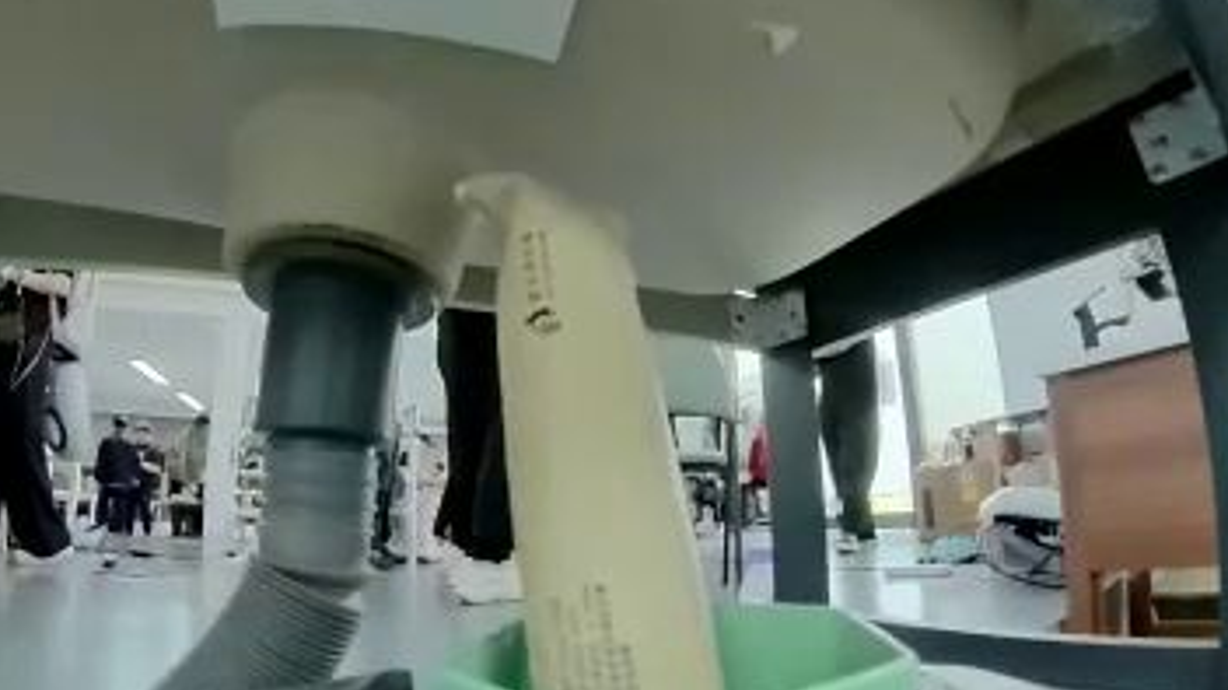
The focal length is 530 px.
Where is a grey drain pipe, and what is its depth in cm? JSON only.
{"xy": [327, 404], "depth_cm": 12.3}
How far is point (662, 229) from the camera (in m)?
0.21
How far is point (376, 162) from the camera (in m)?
0.12
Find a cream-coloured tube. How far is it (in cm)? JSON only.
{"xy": [589, 495], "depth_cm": 9.1}
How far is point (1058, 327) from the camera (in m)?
3.03
